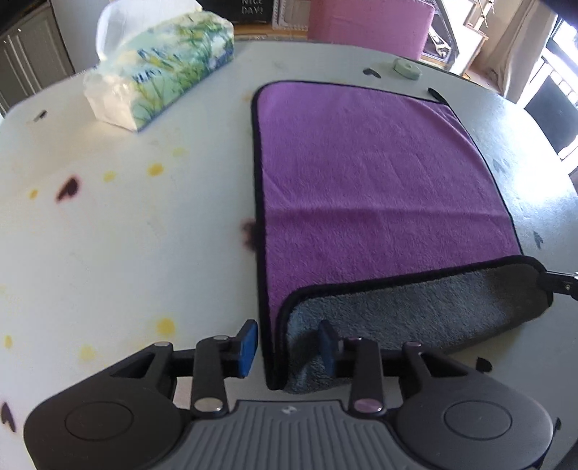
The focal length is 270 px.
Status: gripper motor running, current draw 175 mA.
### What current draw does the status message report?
175 mA

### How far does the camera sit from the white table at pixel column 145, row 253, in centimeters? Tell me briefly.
The depth is 18.4 cm.

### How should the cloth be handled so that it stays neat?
Grip its edge gently and keep it flat.

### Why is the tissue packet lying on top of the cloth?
The tissue packet is not on the cloth; it rests directly on the table beside it.

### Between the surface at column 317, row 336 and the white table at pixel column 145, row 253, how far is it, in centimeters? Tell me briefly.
It comes to 13.8 cm.

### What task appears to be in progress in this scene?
A cloth on the table appears to be in the process of being folded.

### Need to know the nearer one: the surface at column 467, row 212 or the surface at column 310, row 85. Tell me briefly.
The surface at column 467, row 212 is in front.

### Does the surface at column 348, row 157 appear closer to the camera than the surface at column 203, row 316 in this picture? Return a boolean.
False

